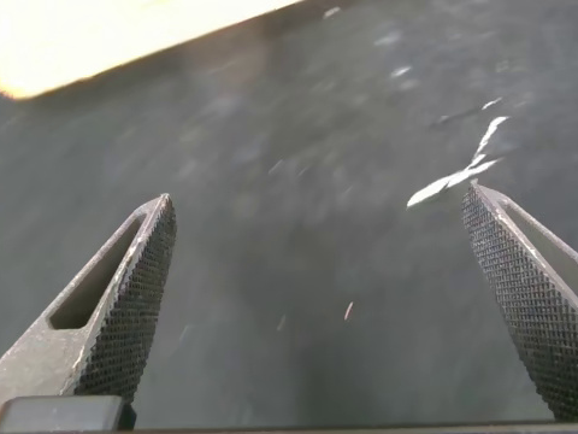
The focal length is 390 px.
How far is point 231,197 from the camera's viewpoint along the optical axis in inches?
13.26

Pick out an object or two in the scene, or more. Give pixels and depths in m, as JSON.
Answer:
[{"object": "white tear", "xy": [458, 175], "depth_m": 0.359}]

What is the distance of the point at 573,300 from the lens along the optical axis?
77 millimetres

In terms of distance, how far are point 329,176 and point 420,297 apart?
0.429 feet

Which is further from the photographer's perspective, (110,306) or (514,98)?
(514,98)

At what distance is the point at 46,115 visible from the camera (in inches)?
13.25

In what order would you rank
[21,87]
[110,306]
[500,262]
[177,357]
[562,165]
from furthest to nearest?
[562,165], [21,87], [177,357], [500,262], [110,306]

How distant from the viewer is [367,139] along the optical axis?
1.172 ft

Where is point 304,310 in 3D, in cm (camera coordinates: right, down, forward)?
(1.2, 7.7, 32.3)

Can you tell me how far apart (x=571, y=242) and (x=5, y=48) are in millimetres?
545

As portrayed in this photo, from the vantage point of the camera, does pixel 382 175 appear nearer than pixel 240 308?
No

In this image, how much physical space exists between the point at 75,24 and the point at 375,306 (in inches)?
14.48

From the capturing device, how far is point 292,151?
1.145 ft

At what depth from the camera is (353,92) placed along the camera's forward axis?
36.5 centimetres

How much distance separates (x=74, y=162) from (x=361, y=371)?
300mm

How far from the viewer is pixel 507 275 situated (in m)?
0.097

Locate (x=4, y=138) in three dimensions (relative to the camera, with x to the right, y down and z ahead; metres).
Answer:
(-0.244, -0.068, 0.329)

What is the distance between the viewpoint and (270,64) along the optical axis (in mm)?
364
